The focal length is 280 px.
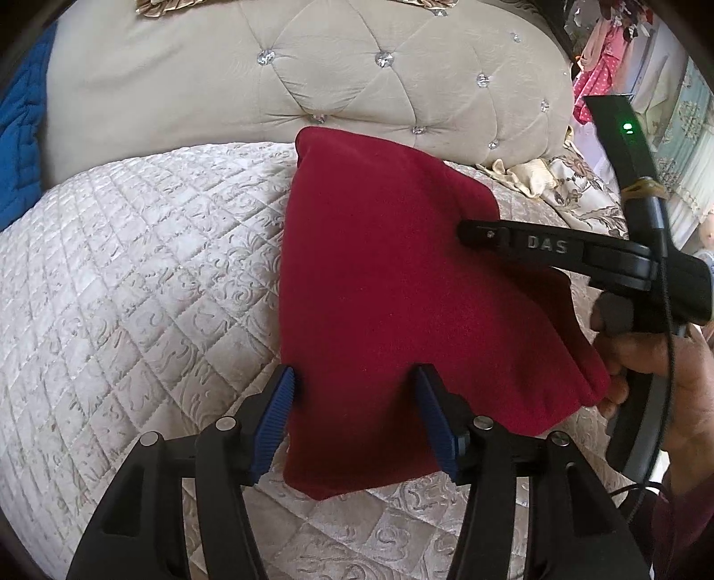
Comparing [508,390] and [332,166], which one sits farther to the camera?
[332,166]

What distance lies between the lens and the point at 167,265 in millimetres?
179

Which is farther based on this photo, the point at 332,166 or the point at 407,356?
the point at 332,166

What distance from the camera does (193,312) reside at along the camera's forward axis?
0.531 feet

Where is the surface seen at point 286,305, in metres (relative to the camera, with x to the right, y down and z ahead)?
(-0.036, 0.003, 0.138)

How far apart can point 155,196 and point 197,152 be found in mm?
114

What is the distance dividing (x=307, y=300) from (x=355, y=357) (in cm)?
3.8

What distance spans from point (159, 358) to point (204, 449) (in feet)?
0.368

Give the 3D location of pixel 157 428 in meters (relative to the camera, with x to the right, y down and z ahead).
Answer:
(-0.115, 0.074, 0.113)

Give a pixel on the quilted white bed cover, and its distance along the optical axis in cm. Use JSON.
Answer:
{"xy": [133, 277], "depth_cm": 16.6}

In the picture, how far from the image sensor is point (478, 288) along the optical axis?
158 mm

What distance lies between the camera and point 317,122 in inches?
13.31

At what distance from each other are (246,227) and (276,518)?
8.51 inches

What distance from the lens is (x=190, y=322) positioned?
0.157m

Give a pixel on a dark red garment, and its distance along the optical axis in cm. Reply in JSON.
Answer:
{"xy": [393, 285], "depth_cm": 14.3}

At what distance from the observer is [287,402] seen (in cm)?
10.5

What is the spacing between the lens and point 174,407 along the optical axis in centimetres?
12.4

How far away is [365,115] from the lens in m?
0.330

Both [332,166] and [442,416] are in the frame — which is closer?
[442,416]
